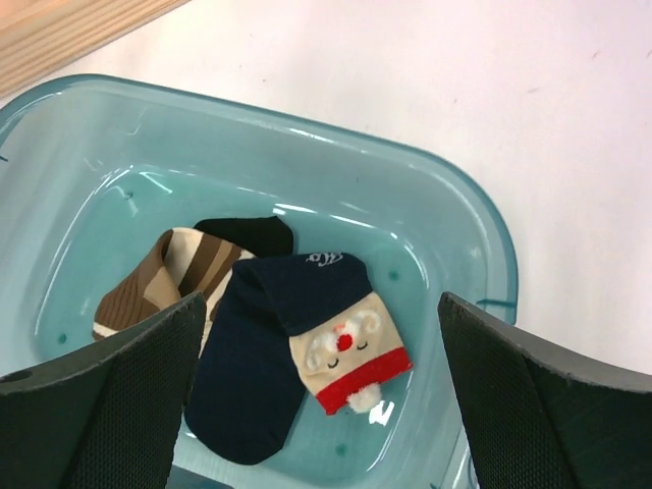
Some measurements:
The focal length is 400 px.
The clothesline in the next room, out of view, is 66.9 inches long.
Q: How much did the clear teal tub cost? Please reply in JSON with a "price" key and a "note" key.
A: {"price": null, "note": "The photo can't show what the tub cost."}
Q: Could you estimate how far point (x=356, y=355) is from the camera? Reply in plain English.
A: Its depth is about 26.9 centimetres.
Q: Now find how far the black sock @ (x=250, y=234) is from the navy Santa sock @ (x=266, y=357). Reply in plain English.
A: Best guess: 9.3 centimetres.
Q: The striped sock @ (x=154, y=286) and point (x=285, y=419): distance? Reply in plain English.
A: Just about 12.6 centimetres.
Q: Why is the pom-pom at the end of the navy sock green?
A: It's white, not green.
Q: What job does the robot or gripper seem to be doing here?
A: It seems to be picking socks out of a tub or putting them into it.
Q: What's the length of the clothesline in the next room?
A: The clothesline in the next room is 66.9 inches long.
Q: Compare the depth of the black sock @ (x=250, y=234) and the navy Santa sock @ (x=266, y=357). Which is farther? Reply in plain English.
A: The black sock is the farther one.
